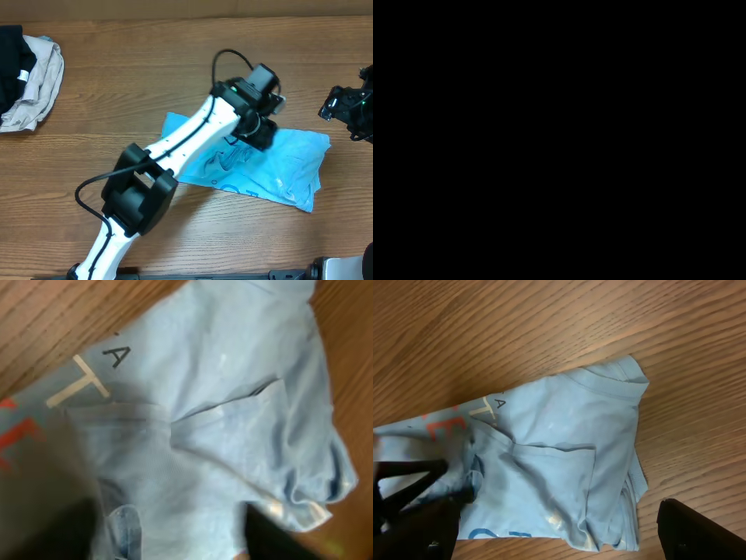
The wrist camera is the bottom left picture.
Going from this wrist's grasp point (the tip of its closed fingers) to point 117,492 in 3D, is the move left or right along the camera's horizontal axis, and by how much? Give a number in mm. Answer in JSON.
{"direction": "left", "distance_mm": 34}

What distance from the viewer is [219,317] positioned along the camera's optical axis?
160 millimetres

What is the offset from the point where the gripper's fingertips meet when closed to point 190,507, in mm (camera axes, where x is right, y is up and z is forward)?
(9, -22, 68)

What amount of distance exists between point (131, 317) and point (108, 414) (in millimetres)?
64

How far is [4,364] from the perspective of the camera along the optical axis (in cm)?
13.0

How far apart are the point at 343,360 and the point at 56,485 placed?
0.256m

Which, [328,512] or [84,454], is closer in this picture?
[84,454]

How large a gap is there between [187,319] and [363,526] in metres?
0.297

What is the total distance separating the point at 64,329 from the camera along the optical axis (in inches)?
5.53

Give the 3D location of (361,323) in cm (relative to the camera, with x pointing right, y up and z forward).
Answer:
(16.2, 8.9, 24.2)

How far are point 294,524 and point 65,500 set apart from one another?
160 mm

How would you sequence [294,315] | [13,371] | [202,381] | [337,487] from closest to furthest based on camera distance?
[13,371], [202,381], [294,315], [337,487]

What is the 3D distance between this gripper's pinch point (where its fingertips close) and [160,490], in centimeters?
5.7

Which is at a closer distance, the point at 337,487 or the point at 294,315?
the point at 294,315

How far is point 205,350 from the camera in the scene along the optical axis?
16.1cm

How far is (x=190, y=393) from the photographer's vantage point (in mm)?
165

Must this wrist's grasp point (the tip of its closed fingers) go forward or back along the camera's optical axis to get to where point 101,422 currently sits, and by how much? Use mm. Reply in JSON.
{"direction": "forward", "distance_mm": 44}

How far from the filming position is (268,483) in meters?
0.201

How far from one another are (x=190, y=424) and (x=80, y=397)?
2.75 inches

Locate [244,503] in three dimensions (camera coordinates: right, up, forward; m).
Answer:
(0.039, -0.056, 0.172)

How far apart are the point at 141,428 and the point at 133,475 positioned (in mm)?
29

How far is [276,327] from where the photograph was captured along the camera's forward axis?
0.182 m

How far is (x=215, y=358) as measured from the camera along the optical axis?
0.165m

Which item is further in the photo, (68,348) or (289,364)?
(289,364)

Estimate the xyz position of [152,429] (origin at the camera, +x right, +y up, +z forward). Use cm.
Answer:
(-1.9, -0.5, 13.7)

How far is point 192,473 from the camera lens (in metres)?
0.149

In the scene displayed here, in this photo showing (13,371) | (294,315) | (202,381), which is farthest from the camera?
(294,315)
